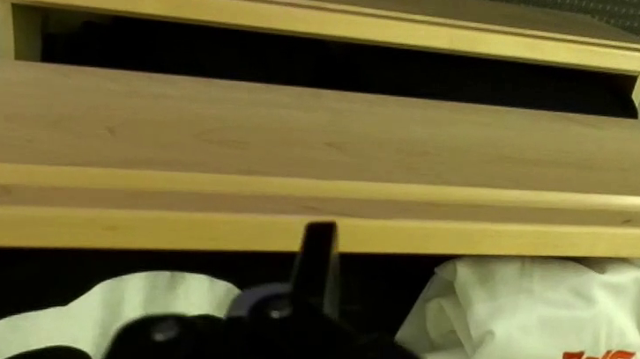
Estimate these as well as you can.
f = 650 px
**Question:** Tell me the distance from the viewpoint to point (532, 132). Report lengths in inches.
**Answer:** Roughly 17.4in.

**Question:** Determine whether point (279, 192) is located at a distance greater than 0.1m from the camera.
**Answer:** Yes.

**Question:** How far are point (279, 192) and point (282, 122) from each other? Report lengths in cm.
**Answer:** They're about 8.7cm apart.

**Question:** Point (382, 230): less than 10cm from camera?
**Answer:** No.

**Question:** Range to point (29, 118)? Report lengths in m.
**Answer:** The camera is 0.349m from point (29, 118).

